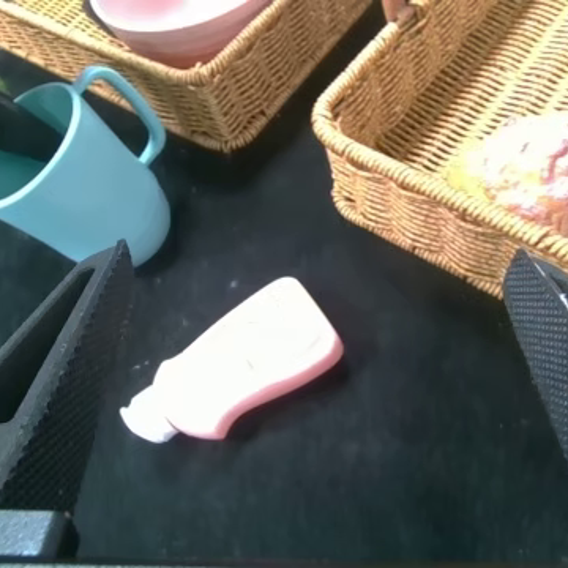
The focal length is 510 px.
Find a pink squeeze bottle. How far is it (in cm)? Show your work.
Location: (245, 362)
Opposite edges: (137, 434), (322, 311)
Size in the image = sqrt((322 - 137)^2 + (434 - 311)^2) = 222 px
True size: about 11.3 cm
Depth = focal length * true size / size in the image = 510 * 11.3 / 222 = 26.0 cm
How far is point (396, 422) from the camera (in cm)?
24.8
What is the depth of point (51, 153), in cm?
29.1
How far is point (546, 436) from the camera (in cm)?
22.8
